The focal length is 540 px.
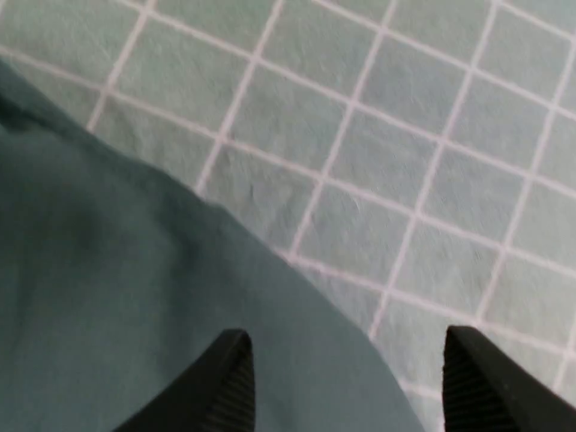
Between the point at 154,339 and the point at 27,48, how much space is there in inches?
4.83

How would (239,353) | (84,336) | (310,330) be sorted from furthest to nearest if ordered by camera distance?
(310,330) → (84,336) → (239,353)

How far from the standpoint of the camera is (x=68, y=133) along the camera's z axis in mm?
220

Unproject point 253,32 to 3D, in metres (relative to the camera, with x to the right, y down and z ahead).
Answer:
(-0.015, -0.080, 0.240)

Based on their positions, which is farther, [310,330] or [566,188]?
[566,188]

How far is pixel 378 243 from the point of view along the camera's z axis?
0.802 ft

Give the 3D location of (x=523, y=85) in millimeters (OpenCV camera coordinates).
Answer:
(117, -65, 265)

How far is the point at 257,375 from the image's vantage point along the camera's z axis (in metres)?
0.229

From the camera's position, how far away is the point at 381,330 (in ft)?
0.794

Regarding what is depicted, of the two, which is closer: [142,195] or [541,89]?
[142,195]

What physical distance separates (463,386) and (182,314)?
0.144 m

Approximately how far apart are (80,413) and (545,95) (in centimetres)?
25.4

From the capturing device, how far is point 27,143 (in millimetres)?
215

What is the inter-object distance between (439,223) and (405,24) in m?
0.095

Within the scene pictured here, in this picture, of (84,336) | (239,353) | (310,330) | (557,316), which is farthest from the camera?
(557,316)

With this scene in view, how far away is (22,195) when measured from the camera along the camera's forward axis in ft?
0.696

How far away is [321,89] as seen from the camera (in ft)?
0.801

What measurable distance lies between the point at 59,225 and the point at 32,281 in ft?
0.075

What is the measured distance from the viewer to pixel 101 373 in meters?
0.215

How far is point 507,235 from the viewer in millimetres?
257

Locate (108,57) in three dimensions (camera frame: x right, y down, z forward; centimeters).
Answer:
(-7.1, -6.3, 22.6)

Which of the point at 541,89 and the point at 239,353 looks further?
the point at 541,89
